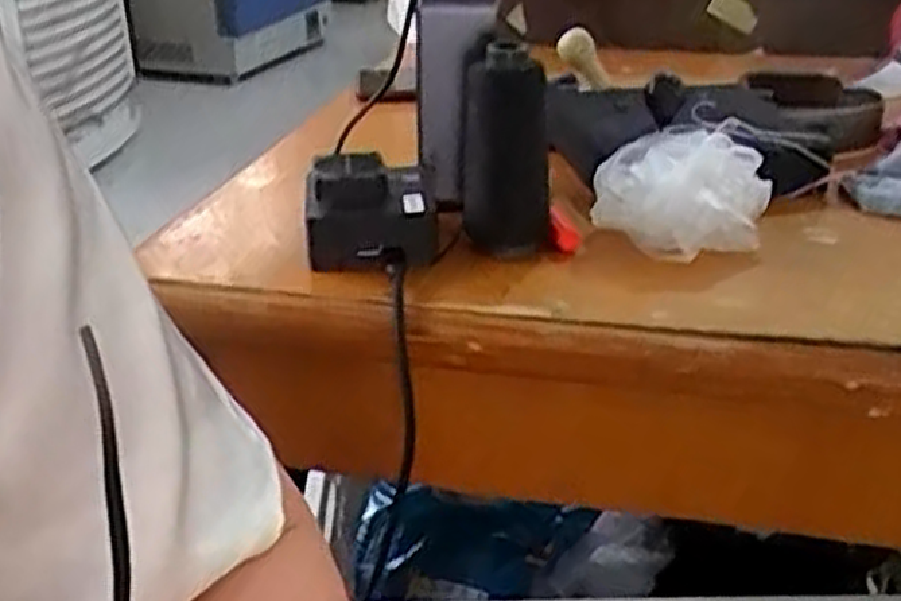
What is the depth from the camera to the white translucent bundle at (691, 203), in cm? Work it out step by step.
Edge pixels: (592, 187), (772, 187)
Real size parallel to the image plane ≈ 9.7 cm
Apparent size = 772 - 592 = 180 px
Focal length ≈ 1040 px
Distance from the camera = focal length * real size / apparent size = 1040 * 9.7 / 180 = 56.0 cm
